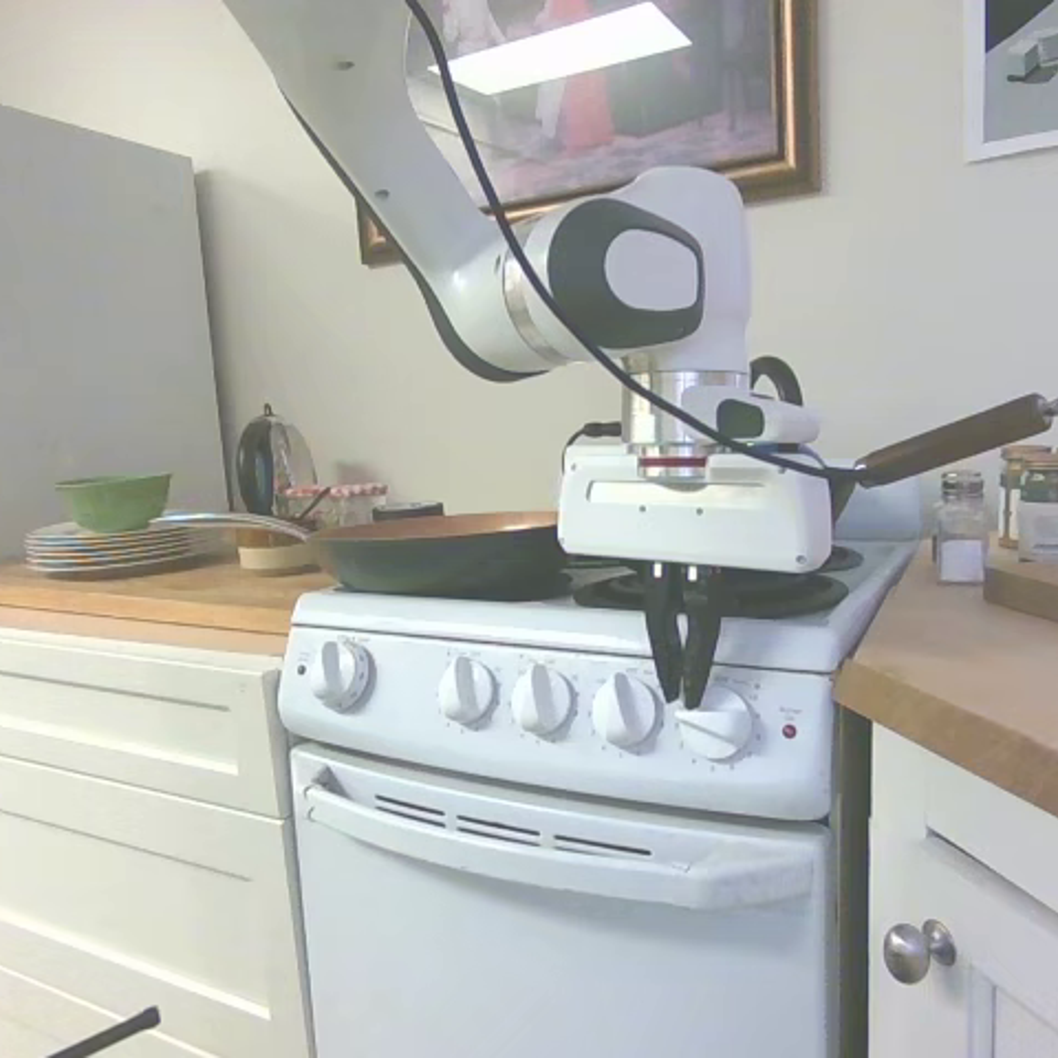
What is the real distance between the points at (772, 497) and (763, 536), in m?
0.025
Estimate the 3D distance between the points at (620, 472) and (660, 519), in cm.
4.6
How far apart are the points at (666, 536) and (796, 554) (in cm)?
9.3
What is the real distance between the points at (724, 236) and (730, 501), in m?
0.165
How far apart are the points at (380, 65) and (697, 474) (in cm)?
30.0
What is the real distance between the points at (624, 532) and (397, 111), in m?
0.300
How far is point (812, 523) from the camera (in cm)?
51.9
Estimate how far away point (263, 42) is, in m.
0.441
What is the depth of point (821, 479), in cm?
53.4
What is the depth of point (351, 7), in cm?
41.2
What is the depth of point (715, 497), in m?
0.562
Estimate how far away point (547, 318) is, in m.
0.497
